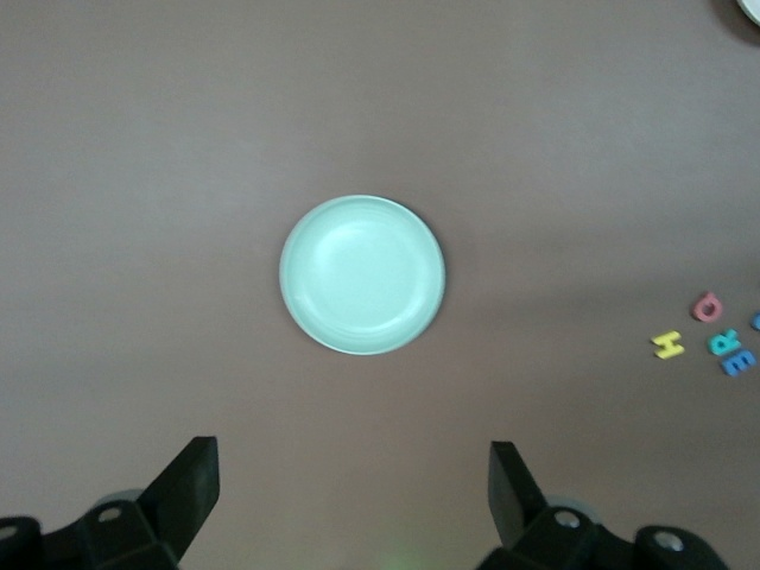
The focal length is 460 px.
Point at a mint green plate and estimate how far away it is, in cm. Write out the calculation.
Pixel: (362, 276)
Edge pixels: (279, 274), (445, 274)
Apparent size = 445 - 279 = 166 px
True size ≈ 20.5 cm
Depth = focal length * true size / apparent size = 460 * 20.5 / 166 = 56.8 cm
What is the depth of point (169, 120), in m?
0.559
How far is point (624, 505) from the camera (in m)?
0.656
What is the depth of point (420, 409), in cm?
62.9
